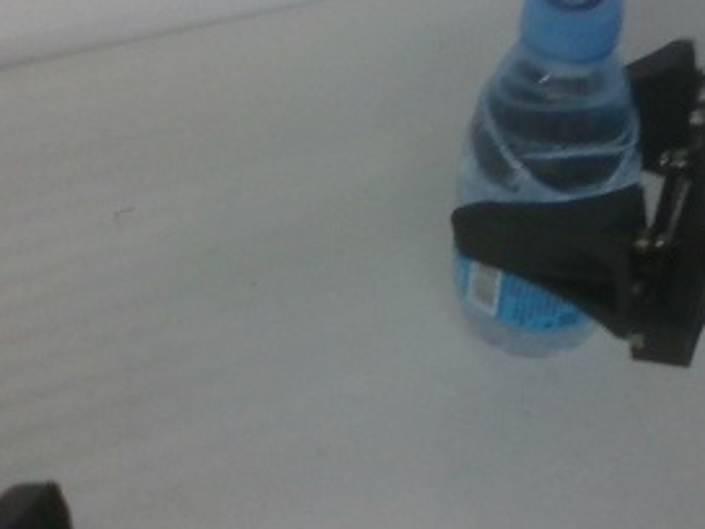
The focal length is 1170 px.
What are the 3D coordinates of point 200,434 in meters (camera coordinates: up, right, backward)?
(-0.069, -0.061, -0.480)

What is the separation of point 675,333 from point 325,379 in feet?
0.572

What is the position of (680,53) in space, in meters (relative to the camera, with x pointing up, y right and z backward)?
(0.077, 0.119, -0.420)

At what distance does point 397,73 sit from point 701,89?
10.57 inches

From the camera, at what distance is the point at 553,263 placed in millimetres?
396

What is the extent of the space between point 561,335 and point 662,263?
0.105 metres

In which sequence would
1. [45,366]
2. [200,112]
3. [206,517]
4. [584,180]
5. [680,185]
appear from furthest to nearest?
[200,112], [45,366], [206,517], [584,180], [680,185]

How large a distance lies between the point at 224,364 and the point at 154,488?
0.063 m

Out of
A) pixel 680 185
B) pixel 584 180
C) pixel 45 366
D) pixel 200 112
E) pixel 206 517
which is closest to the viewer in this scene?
pixel 680 185

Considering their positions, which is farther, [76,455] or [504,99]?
[76,455]

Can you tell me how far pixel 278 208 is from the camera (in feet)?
1.840

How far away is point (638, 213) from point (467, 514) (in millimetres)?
144

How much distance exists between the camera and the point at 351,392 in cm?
49.1

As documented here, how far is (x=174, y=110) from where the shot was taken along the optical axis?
0.608 metres

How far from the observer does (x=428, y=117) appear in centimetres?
60.0

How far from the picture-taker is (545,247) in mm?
396

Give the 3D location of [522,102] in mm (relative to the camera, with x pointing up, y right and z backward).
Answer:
(54, 57, -390)

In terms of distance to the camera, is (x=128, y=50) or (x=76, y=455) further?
(x=128, y=50)

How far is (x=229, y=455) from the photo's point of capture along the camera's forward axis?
0.473m

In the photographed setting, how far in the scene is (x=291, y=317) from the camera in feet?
1.698

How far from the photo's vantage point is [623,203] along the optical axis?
14.85 inches

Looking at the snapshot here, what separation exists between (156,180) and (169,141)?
0.090 ft

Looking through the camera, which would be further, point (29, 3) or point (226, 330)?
point (29, 3)
